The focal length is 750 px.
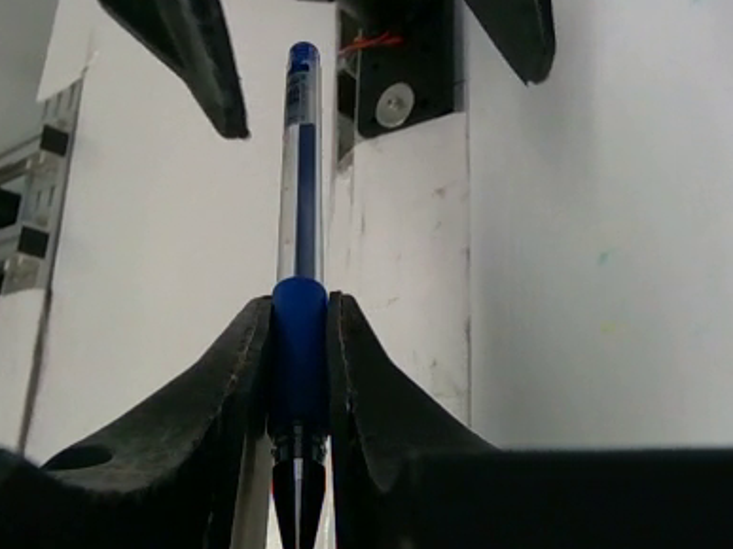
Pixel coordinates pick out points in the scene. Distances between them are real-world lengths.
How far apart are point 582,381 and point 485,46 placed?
0.21 metres

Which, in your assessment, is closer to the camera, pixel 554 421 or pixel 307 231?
pixel 307 231

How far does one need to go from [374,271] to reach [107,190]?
364mm

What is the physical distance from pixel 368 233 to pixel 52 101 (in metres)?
0.54

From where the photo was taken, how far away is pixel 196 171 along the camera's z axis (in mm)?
616

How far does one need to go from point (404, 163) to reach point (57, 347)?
1.354ft

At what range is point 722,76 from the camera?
0.35 metres

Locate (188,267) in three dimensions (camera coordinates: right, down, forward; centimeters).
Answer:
(-14.1, -0.6, 58.7)

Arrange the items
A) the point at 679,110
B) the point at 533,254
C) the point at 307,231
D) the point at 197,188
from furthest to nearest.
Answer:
the point at 197,188 > the point at 533,254 > the point at 679,110 > the point at 307,231

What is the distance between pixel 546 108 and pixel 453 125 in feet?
0.20

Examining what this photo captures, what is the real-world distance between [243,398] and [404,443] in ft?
0.08

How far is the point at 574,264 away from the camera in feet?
1.23

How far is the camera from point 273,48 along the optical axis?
58.8 centimetres

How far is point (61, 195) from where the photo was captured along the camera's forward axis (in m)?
0.77

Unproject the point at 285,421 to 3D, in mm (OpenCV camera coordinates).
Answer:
(-13, 23, 122)

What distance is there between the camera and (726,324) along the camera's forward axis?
12.69 inches

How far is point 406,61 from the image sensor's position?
1.563 feet

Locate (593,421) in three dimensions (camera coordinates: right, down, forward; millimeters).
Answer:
(103, 66, 351)

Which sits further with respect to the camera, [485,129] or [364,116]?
[364,116]

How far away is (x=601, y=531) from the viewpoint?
0.03m

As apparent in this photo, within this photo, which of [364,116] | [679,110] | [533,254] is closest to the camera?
[679,110]

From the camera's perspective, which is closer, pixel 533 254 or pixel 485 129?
pixel 533 254

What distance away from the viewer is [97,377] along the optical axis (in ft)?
2.09
